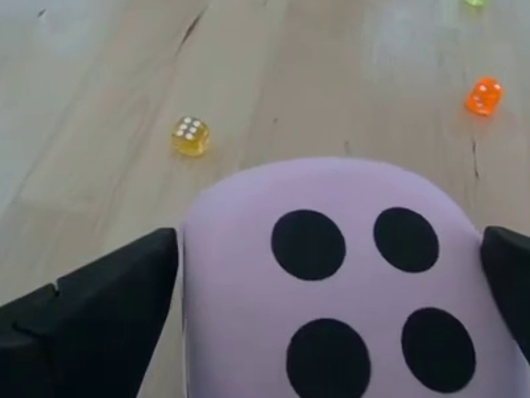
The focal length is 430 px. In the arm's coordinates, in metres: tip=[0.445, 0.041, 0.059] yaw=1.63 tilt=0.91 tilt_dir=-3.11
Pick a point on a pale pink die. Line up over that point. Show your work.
Pale pink die: at (351, 284)
Going straight down, the gripper lands at: (335, 248)
Offset right in the picture: about 0.002 m
Offset up in the picture: about -0.011 m
Picture right, in the arm's axes = (cos(yaw), sin(yaw)) = (cos(1.63), sin(1.63)) = (-0.059, 0.998)
Picture up, in the arm's axes = (-sin(yaw), cos(yaw)) = (-0.998, -0.059)
Move = offset right * picture right + offset up * picture up = 0.002 * (-0.059, 0.998) + (-0.011) * (-0.998, -0.059) = (0.011, 0.003) m
New position = tip + move = (0.445, 0.041) + (0.011, 0.003) = (0.456, 0.044) m
Distance to move = sqrt(0.011^2 + 0.003^2) = 0.011 m
Already lined up (within 0.02 m)? 0.011 < 0.02, so yes
